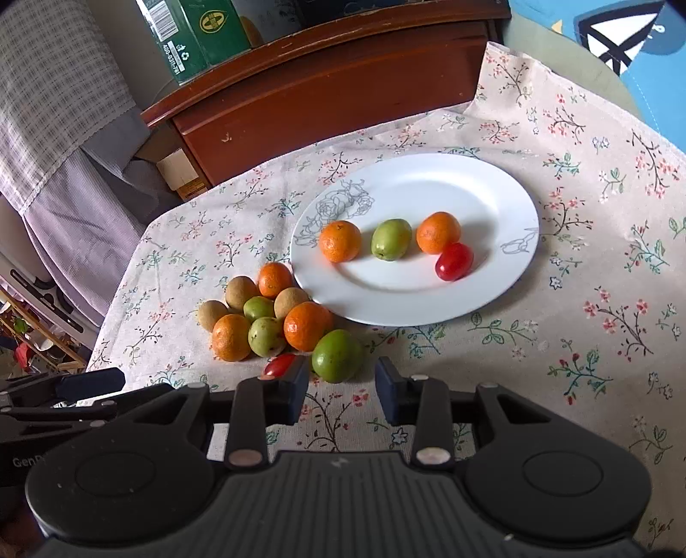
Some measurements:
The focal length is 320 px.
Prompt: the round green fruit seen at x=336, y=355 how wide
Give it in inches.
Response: About 1.2 inches.

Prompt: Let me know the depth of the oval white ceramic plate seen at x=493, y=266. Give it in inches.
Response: About 7.8 inches.

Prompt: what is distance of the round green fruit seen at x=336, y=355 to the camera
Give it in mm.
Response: About 181 millimetres.

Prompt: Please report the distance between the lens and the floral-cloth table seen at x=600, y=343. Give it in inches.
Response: About 5.7 inches.

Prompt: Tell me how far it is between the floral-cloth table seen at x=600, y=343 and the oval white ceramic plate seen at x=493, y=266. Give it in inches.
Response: About 3.6 inches.

